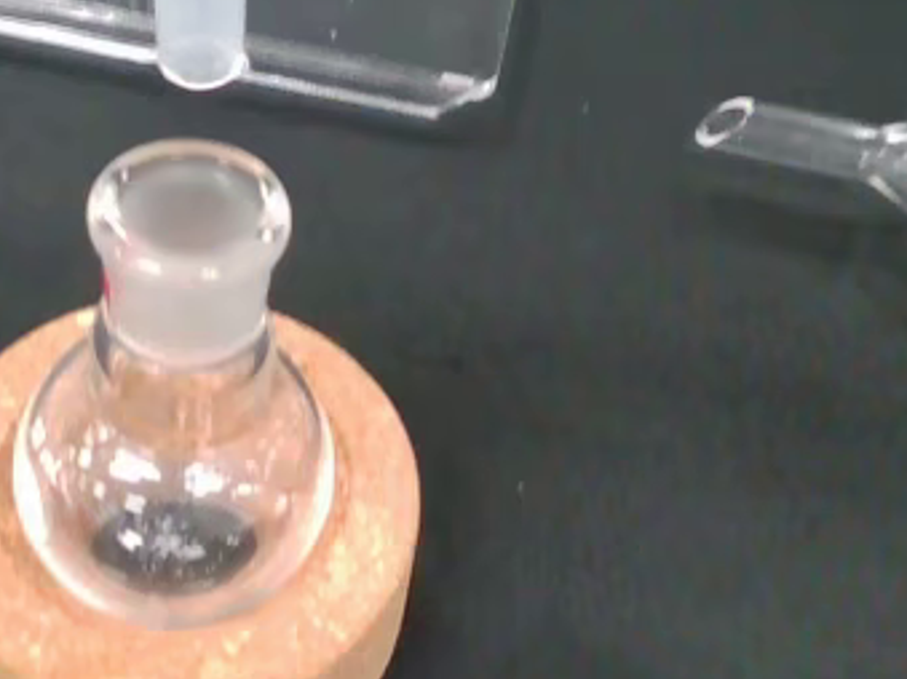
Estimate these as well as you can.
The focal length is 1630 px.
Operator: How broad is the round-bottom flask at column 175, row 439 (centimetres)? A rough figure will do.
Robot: about 4 centimetres
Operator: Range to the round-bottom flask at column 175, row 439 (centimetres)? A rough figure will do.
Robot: about 23 centimetres
